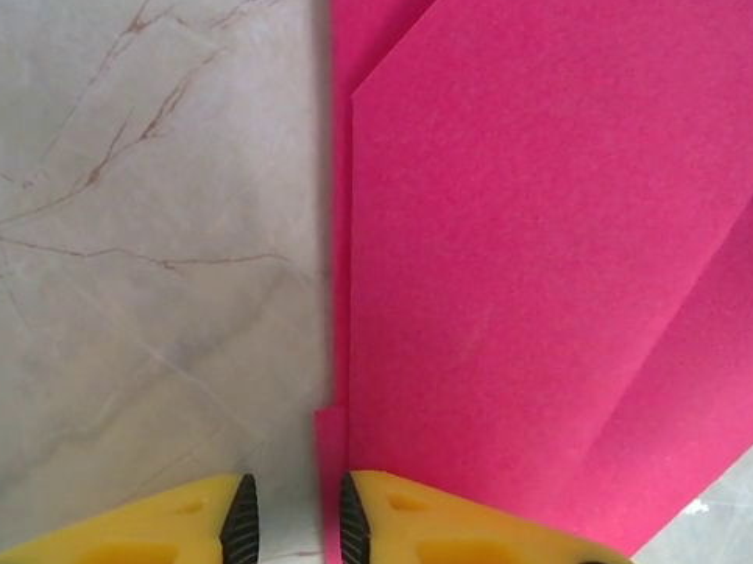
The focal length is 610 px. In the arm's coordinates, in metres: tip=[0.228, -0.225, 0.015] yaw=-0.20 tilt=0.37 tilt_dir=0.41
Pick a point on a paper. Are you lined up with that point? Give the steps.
Paper: at (551, 207)
Going straight down, the gripper lands at: (292, 495)
Offset right in the picture ≈ 0.036 m
Offset up in the picture ≈ 0.044 m
Picture right, in the arm's axes = (cos(yaw), sin(yaw)) = (cos(-0.20), sin(-0.20)) = (0.980, -0.199)
Picture up, in the arm's axes = (-sin(yaw), cos(yaw)) = (0.199, 0.980)
Move = offset right × picture right + offset up × picture up = 0.036 × (0.980, -0.199) + 0.044 × (0.199, 0.980) = (0.044, 0.036) m
Target = tip + move = (0.228, -0.225) + (0.044, 0.036) = (0.272, -0.189) m
Length of the move = √(0.044² + 0.036²) = 0.057 m
Lined up (within 0.02 m)? 0.057 ≥ 0.02, so no
